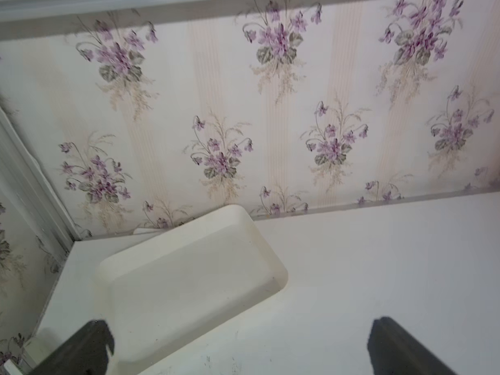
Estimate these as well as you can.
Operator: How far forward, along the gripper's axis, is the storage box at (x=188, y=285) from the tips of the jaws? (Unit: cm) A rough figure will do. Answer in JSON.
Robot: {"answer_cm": 25}
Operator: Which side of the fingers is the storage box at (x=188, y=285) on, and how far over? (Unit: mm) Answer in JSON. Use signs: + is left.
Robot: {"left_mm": 84}
